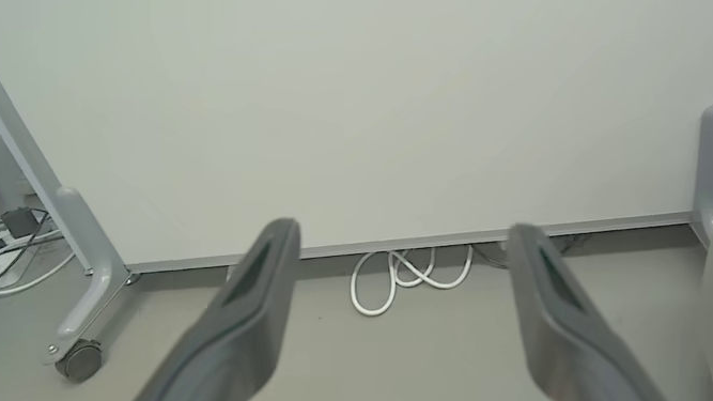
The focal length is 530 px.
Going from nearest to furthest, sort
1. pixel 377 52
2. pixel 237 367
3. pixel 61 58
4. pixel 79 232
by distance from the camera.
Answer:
pixel 237 367, pixel 377 52, pixel 61 58, pixel 79 232

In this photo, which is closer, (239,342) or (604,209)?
(239,342)

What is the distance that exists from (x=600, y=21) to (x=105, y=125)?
0.678 meters

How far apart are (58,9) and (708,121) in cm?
83.4

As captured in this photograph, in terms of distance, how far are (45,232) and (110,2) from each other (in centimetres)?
80.9

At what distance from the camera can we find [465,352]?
2.259 feet

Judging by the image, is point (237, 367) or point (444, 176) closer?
point (237, 367)

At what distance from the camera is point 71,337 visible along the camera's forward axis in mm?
826

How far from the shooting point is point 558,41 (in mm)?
597

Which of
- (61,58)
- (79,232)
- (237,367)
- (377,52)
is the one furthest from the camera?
(79,232)

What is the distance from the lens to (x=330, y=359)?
2.431 feet

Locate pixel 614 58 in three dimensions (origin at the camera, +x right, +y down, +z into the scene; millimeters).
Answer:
(305, -170, 596)

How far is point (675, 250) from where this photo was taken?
0.743 meters

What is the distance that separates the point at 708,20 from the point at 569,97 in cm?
17.2

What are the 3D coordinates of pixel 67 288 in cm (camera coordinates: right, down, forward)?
(-57.2, 17.5, 108.9)

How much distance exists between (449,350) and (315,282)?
0.937 ft

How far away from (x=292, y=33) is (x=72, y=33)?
11.69 inches

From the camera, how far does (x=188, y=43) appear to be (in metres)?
0.690

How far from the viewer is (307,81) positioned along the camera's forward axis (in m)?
0.688

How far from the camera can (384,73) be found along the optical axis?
0.661 meters

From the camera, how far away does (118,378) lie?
82.3cm

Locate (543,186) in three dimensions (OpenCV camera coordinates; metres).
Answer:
(0.260, -0.020, 0.708)

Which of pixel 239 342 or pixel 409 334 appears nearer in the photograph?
pixel 239 342
